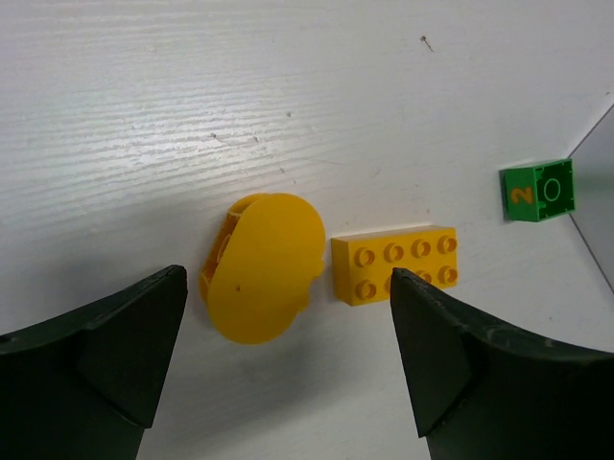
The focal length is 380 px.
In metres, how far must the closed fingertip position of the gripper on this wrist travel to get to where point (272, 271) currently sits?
0.007

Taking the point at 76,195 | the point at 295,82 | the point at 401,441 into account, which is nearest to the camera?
the point at 76,195

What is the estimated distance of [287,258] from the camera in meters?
0.155

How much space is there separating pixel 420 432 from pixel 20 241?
0.162 metres

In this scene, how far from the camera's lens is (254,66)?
17.3cm

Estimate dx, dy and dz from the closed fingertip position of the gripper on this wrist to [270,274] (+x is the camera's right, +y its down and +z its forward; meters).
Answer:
(-0.007, 0.000, 0.004)

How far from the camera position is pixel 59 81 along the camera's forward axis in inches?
5.84

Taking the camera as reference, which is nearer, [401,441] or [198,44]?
[198,44]

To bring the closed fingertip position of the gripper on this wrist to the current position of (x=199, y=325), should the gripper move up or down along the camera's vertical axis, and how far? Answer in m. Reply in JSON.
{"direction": "down", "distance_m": 0.026}

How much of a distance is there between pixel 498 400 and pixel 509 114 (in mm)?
210

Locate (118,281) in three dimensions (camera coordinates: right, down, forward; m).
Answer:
(-0.078, 0.021, 0.162)

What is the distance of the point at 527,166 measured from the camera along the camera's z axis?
217mm

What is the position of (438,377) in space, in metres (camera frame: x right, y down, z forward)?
(0.036, 0.037, 0.096)

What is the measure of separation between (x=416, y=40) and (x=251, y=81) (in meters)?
0.095

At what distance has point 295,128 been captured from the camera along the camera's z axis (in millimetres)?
182

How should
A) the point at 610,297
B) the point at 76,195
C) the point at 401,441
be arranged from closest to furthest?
the point at 76,195 → the point at 401,441 → the point at 610,297

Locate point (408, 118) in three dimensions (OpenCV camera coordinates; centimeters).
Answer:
(5.8, -6.2, 20.2)

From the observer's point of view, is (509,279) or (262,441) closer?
(262,441)

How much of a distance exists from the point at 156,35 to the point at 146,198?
69mm

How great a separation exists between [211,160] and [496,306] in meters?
0.193

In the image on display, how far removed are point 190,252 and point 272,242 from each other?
0.043 meters

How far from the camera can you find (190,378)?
0.575ft

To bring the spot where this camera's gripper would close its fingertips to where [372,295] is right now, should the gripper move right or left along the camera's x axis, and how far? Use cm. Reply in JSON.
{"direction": "right", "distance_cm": 4.0}

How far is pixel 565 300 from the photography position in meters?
0.256

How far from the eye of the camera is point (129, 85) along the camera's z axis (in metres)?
0.157

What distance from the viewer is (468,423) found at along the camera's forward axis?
0.260ft

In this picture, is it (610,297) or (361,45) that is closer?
(361,45)
